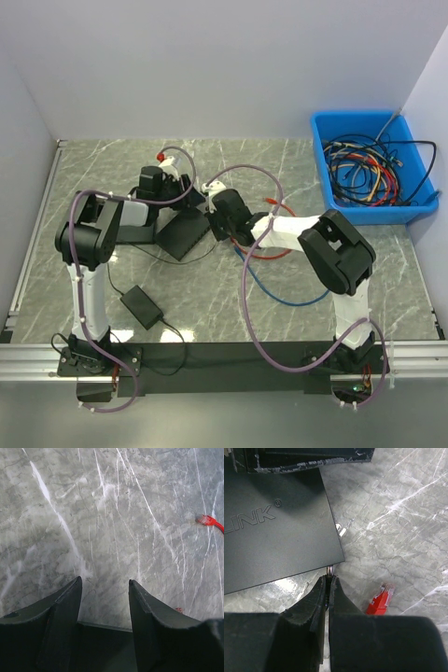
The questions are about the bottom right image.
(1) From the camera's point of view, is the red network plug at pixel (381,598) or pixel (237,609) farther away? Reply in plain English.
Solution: Looking at pixel (237,609) and the red network plug at pixel (381,598), the one further back is pixel (237,609).
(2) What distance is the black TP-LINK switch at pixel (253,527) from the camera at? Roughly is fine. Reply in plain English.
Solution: The black TP-LINK switch at pixel (253,527) has a depth from the camera of 14 centimetres.
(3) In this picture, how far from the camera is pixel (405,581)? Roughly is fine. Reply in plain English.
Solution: Pixel (405,581) appears at a camera distance of 16 centimetres.
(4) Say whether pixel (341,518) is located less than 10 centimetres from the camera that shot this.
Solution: No.
